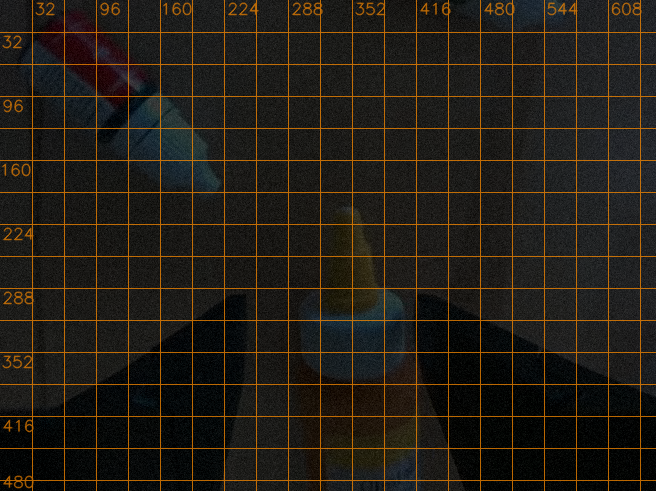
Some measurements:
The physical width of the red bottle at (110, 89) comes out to seventeen millimetres.
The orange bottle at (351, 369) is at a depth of one hundred three millimetres.
